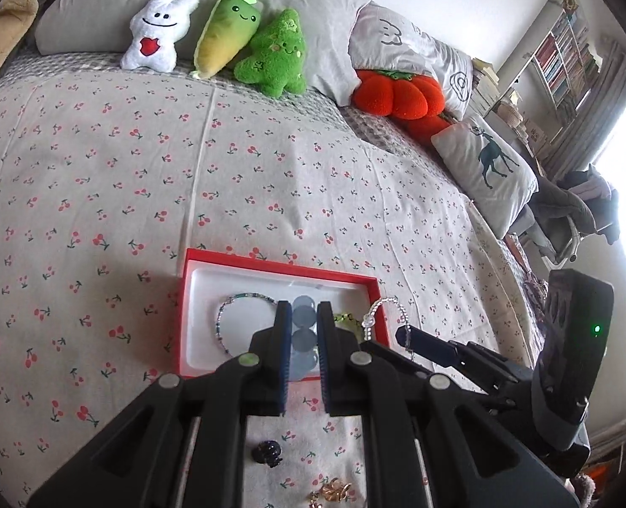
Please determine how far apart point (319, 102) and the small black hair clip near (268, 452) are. 68.8 centimeters.
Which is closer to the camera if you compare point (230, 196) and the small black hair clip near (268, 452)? The small black hair clip near (268, 452).
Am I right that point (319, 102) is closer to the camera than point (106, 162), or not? No.
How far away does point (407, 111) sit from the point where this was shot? 64.9 centimeters.
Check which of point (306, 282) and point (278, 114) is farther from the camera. Point (278, 114).
